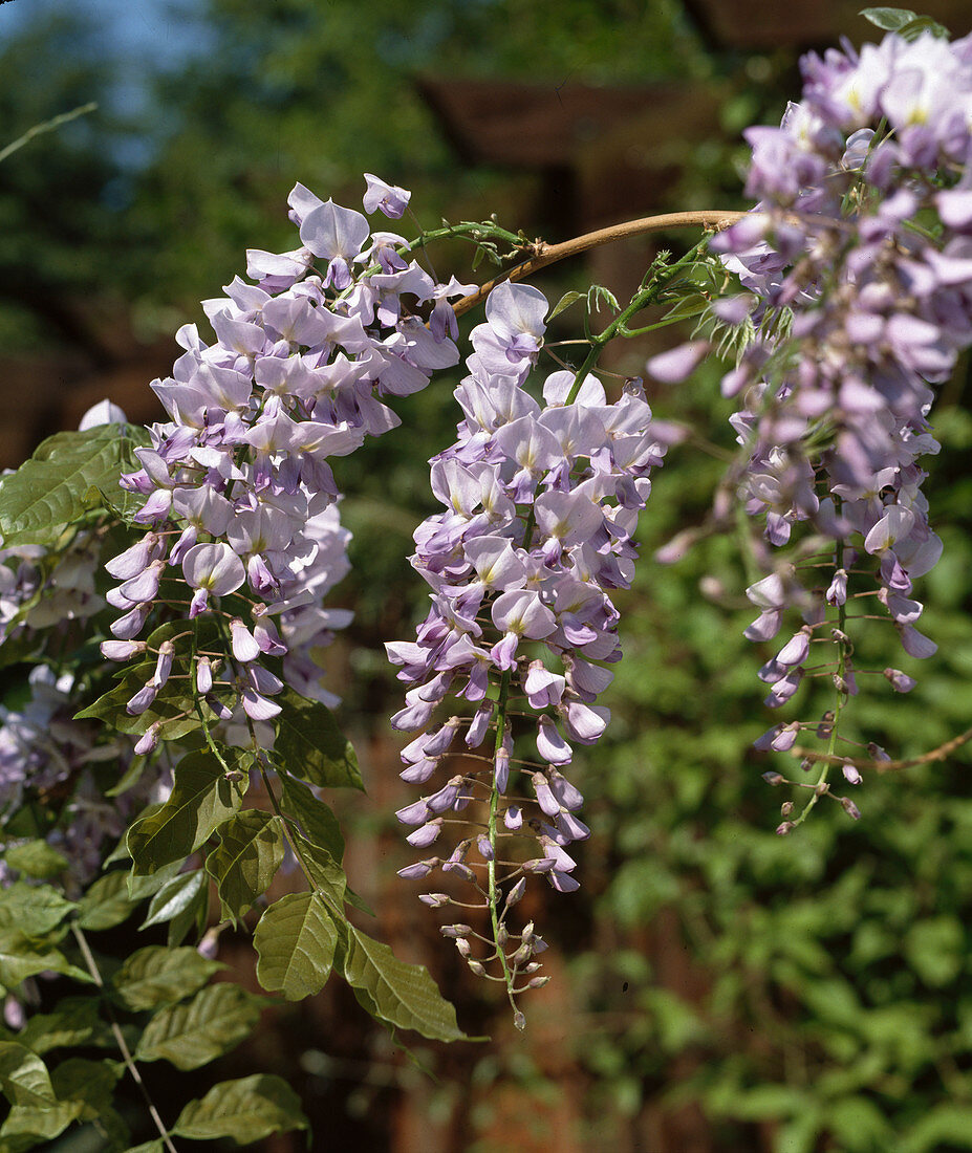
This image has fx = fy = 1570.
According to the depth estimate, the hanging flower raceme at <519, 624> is 458 millimetres from the camera.
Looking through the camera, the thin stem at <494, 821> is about 461 millimetres away.
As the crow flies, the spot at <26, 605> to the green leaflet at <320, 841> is 143 millimetres.
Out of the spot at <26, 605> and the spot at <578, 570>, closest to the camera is the spot at <578, 570>.
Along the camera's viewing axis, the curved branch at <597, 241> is 505 millimetres out.
